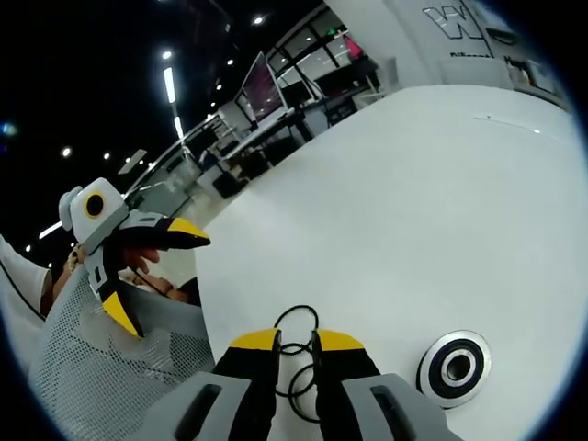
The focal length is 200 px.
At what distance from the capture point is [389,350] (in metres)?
0.094

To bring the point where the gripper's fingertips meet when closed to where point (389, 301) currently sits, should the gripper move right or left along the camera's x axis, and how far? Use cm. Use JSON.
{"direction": "right", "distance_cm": 6.0}

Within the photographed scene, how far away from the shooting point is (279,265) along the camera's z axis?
20.7 cm

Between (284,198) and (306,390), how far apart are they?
11.13 inches

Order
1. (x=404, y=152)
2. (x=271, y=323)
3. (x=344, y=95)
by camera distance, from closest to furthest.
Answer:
(x=271, y=323)
(x=404, y=152)
(x=344, y=95)

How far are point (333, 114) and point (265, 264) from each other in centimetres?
205.0

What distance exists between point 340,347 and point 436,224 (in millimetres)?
130

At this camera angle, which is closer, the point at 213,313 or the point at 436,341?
the point at 436,341

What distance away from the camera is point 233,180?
11.602 ft

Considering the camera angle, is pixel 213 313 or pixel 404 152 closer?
pixel 213 313

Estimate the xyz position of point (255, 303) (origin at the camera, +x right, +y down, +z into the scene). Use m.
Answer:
(-0.041, 0.070, 0.183)

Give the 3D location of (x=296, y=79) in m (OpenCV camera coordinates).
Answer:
(-0.003, -3.300, 3.208)

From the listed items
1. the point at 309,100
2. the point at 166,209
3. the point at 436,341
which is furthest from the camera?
the point at 166,209

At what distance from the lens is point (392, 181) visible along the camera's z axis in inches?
8.24

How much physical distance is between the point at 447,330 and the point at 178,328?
26.9 cm

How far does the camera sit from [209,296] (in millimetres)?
233

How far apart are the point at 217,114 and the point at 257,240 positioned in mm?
5774

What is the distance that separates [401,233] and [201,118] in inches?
228.72

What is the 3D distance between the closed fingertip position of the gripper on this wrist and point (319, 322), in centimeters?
1.7

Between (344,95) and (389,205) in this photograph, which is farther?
(344,95)

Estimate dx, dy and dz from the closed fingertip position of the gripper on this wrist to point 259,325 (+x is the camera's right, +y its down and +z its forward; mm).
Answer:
(-38, 22, 35)

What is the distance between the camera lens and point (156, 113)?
8.375ft

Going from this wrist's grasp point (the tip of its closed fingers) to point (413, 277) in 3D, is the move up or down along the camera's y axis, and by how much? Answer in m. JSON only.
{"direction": "up", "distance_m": 0.030}

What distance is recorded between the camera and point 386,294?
0.405 ft

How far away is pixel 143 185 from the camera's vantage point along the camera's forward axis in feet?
13.030

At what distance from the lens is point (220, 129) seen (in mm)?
4593

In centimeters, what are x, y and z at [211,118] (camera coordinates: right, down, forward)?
(-237.6, -324.0, 438.7)
